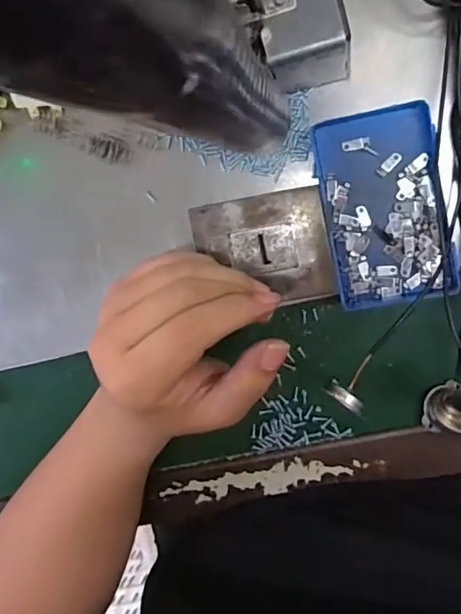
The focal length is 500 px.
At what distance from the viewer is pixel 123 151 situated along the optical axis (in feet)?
1.050

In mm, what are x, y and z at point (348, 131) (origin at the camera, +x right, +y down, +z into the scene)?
(71, -105, 286)

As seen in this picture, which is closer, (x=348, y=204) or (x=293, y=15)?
(x=293, y=15)

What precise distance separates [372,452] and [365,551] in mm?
60

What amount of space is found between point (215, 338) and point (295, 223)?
0.090 m

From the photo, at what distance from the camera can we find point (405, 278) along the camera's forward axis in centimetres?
29.8

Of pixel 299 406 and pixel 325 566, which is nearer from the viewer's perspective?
pixel 325 566

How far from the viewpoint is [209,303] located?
23.9 cm

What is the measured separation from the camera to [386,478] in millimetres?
352

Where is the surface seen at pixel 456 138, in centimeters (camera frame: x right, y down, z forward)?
(13.4, -9.9, 27.4)

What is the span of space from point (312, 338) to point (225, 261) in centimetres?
8.7

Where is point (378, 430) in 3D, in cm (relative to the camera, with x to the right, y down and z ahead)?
(10.4, 8.5, 35.4)

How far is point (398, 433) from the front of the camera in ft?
1.157

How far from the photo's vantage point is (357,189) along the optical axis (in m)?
0.292

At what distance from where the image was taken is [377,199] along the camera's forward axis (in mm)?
291

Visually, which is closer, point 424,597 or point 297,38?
point 297,38

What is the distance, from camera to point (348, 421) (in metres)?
0.356

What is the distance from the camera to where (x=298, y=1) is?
21.0cm

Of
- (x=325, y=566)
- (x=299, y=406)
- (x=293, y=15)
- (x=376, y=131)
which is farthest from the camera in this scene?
(x=299, y=406)

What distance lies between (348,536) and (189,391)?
0.158 meters

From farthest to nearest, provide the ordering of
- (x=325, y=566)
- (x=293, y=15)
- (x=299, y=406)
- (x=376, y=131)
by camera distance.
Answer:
(x=299, y=406), (x=325, y=566), (x=376, y=131), (x=293, y=15)
